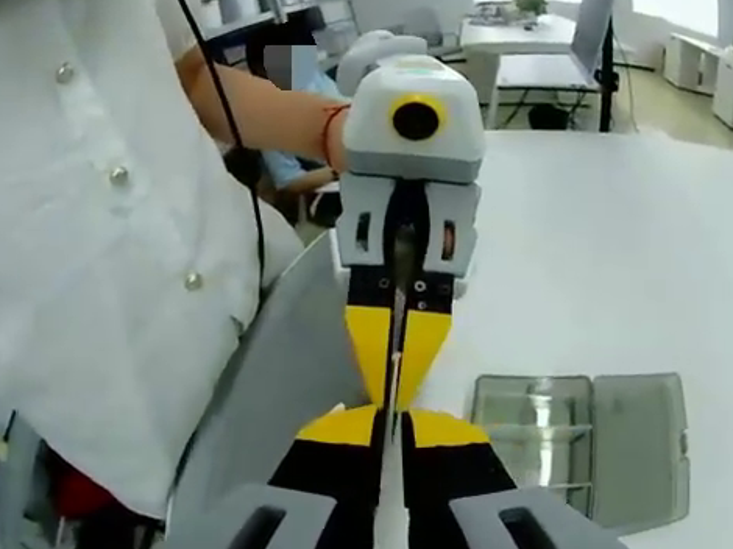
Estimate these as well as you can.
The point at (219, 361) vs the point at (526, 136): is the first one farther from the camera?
no
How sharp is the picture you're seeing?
A little soft and blurry
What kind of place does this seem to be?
It looks like an office or workroom with tables and chairs.
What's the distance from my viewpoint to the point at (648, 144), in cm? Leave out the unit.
52.4
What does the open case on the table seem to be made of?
It seems to be made of see-through plastic.
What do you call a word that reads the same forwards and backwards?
A word like that is called a palindrome.
